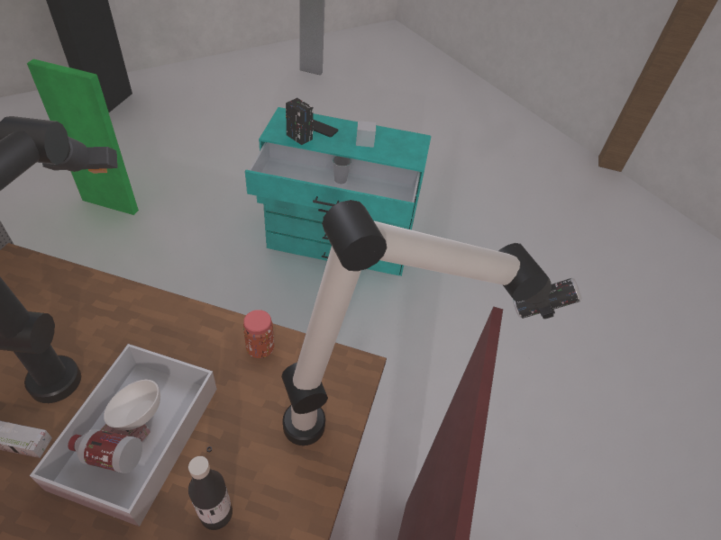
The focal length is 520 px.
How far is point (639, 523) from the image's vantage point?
1.91 m

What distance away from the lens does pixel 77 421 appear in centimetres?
101.5

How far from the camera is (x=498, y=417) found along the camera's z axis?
84.71 inches

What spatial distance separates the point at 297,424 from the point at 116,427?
0.34 metres

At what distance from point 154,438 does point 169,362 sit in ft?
0.52

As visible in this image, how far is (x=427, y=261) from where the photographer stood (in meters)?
0.77

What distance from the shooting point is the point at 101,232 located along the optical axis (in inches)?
104.68

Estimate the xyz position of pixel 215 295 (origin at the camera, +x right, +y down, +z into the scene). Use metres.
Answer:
(-0.681, 0.121, 2.450)

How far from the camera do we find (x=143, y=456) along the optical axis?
104.0 cm

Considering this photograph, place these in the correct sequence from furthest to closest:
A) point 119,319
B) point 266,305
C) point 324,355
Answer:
1. point 266,305
2. point 119,319
3. point 324,355

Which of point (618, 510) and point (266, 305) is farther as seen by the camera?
point (266, 305)

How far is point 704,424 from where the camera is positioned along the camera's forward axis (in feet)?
7.25

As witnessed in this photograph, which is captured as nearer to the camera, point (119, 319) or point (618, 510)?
point (119, 319)

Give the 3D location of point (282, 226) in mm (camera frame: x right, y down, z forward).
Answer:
(-379, -212, 2528)

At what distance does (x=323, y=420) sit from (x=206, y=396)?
256 millimetres

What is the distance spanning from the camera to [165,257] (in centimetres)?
258.1

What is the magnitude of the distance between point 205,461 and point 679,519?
191.9 centimetres

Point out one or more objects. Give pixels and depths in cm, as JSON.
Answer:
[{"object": "bottle", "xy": [209, 494], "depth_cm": 85.4}, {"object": "can", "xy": [557, 298], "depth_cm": 109.4}, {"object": "jar", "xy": [259, 334], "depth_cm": 114.4}]
